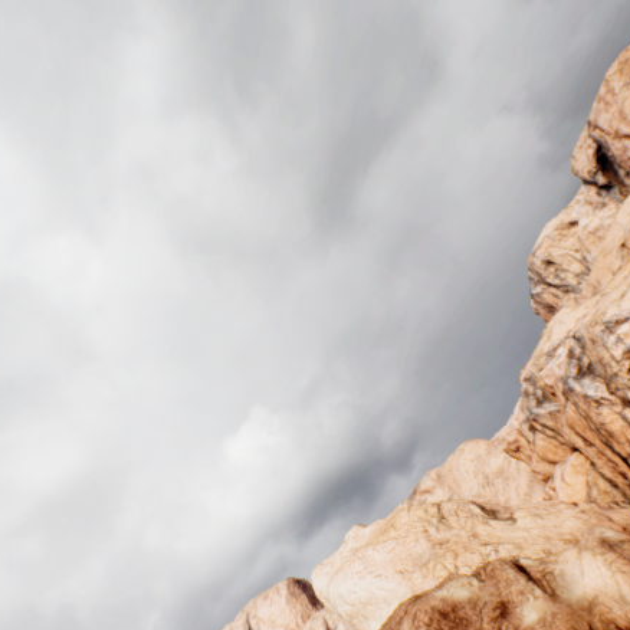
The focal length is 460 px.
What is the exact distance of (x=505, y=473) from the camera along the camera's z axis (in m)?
65.0

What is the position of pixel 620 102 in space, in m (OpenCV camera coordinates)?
(50.20, -34.19, 80.75)

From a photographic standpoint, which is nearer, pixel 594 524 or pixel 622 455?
pixel 594 524

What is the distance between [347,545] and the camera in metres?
39.1

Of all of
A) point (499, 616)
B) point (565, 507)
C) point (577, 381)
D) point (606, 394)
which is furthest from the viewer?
point (577, 381)

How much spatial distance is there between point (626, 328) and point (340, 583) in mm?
29882

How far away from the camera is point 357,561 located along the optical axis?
33987 millimetres

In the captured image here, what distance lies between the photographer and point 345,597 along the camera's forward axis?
3239 cm

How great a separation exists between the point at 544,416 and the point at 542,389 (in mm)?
3594

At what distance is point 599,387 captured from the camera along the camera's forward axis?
40.7 meters

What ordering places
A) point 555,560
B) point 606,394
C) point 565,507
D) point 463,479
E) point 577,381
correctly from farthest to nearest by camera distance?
point 463,479 → point 577,381 → point 606,394 → point 565,507 → point 555,560

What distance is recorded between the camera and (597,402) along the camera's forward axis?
39.7 meters

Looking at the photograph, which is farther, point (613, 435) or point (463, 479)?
point (463, 479)

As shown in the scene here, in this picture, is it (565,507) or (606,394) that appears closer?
(565,507)

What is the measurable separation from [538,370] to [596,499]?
16041mm

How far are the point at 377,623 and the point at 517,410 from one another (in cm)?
4022

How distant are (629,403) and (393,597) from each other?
949 inches

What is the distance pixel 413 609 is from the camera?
21640 millimetres

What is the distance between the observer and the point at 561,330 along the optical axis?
55.3 meters

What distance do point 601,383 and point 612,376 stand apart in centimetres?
333

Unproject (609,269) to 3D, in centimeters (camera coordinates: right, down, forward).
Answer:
(3675, -521, 5933)

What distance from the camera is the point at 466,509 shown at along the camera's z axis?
32.6m

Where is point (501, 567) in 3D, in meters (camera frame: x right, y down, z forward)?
(9.85, 13.46, 23.41)
